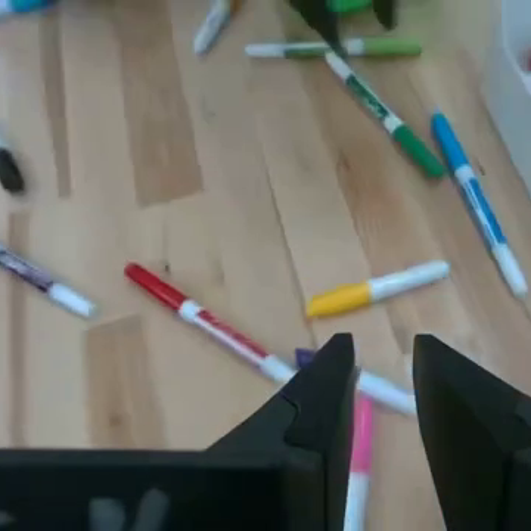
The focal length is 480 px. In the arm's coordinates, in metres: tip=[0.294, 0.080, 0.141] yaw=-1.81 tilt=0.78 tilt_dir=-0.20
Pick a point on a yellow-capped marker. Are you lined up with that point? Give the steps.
Yellow-capped marker: pixel (378, 288)
Going straight down, the gripper lands at: (369, 423)
Error right in the image: about 0.007 m
Error up in the image: about 0.073 m
Image right, in the arm's axes = (cos(yaw), sin(yaw)) = (cos(-1.81), sin(-1.81)) = (-0.237, -0.972)
Image up, in the arm's axes = (-sin(yaw), cos(yaw)) = (0.972, -0.237)
Move = error right * image right + error up * image up = 0.007 * (-0.237, -0.972) + 0.073 * (0.972, -0.237) = (0.069, -0.024) m
Target = tip + move = (0.294, 0.080) + (0.069, -0.024) = (0.363, 0.056) m
Distance to move = sqrt(0.069^2 + (-0.024)^2) = 0.073 m
Lined up (within 0.02 m)? 0.073 >= 0.02, so no
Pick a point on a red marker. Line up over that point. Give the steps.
Red marker: pixel (196, 320)
Going straight down, the gripper lands at: (369, 423)
Error right in the image: about -0.095 m
Error up in the image: about 0.054 m
Image right, in the arm's axes = (cos(yaw), sin(yaw)) = (cos(-1.81), sin(-1.81)) = (-0.237, -0.972)
Image up, in the arm's axes = (-sin(yaw), cos(yaw)) = (0.972, -0.237)
Move = error right * image right + error up * image up = -0.095 * (-0.237, -0.972) + 0.054 * (0.972, -0.237) = (0.075, 0.080) m
Target = tip + move = (0.294, 0.080) + (0.075, 0.080) = (0.369, 0.160) m
Distance to move = sqrt(0.075^2 + 0.080^2) = 0.110 m
Lined up to begin with (within 0.02 m)? 0.110 >= 0.02, so no
